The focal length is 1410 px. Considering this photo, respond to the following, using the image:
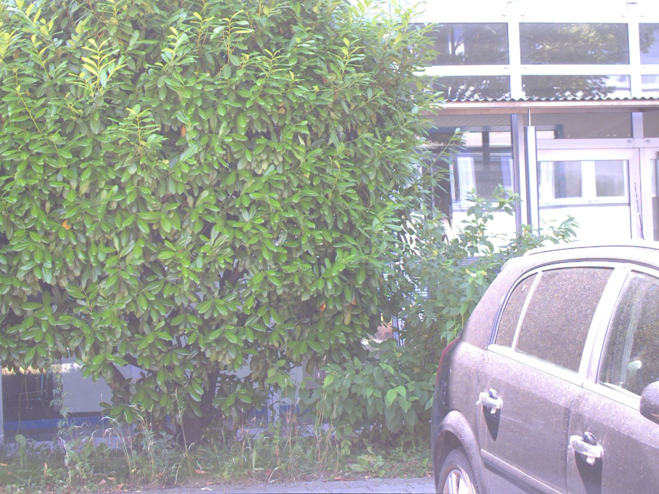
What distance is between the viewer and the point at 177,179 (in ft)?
26.3

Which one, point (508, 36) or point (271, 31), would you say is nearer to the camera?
point (271, 31)

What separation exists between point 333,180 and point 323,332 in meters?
1.02

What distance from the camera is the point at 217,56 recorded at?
8.21 metres

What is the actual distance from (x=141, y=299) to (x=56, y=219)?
0.67 meters

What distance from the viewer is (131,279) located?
8.16m

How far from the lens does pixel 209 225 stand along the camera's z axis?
26.9 ft

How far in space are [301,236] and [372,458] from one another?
1.61 m

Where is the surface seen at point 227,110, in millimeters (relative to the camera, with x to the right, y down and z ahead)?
(-586, -783, 8118)

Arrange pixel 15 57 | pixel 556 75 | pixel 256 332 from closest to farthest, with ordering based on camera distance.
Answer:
pixel 15 57 < pixel 256 332 < pixel 556 75

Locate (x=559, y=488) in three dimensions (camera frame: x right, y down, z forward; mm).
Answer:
(759, 792, 4673)

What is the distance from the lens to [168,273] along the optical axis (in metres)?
8.36

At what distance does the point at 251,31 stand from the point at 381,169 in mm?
1166

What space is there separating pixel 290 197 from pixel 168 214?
742 millimetres

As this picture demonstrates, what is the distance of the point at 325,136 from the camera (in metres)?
8.58

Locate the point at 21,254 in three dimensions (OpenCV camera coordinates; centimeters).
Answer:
(-177, 4, 813)

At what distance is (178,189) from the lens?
26.5ft

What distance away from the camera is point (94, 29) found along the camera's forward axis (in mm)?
8400

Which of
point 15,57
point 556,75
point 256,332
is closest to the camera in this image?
point 15,57

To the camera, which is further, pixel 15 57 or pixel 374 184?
pixel 374 184

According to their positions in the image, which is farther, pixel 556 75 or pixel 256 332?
pixel 556 75

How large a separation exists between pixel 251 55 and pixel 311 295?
1.48 meters

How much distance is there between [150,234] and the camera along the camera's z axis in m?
8.09
